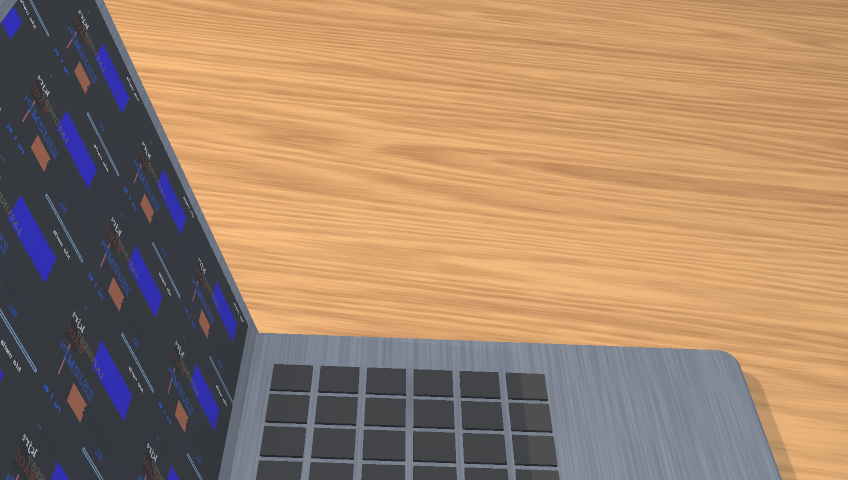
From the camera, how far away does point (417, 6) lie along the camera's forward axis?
867 millimetres

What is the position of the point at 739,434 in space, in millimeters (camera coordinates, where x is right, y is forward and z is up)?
(124, 473, -76)

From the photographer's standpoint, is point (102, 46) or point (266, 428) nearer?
point (102, 46)

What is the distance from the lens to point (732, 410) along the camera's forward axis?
0.485 m

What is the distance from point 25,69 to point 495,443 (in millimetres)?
219

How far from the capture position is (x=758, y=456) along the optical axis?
0.462m

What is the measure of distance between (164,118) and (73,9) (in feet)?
0.976

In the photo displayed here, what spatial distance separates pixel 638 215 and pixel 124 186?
31.1cm

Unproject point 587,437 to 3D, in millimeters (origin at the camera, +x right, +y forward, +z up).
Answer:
(63, 466, -76)

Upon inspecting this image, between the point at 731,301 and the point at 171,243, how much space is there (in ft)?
0.898

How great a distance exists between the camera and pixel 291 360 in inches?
19.57

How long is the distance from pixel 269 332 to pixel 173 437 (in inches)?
5.51

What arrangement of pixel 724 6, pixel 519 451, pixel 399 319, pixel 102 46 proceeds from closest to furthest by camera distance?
pixel 102 46 → pixel 519 451 → pixel 399 319 → pixel 724 6

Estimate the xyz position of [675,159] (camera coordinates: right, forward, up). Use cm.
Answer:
(14.4, 69.0, 4.6)

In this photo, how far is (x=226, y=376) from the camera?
18.09 inches

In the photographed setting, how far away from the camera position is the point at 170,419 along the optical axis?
396mm

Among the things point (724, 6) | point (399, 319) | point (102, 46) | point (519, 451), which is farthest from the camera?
point (724, 6)

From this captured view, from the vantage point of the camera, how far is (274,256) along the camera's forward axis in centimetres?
58.3

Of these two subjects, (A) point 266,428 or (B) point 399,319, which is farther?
(B) point 399,319

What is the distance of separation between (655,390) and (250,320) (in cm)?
17.0

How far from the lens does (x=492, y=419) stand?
47.1 cm

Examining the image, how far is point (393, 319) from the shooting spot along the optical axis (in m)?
0.545

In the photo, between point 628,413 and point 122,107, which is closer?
point 122,107
